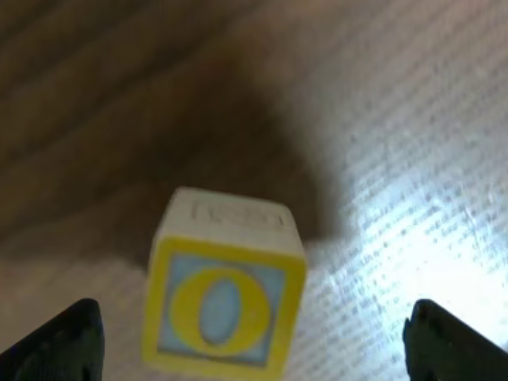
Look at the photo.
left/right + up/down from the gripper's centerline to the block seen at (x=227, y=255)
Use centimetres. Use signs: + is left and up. [+0, +2]
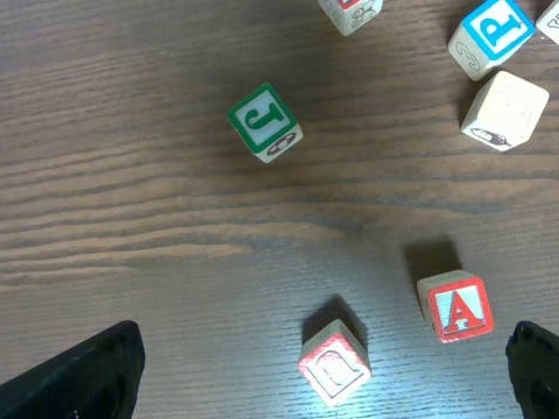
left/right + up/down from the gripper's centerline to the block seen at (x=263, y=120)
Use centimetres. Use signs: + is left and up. [+3, +3]
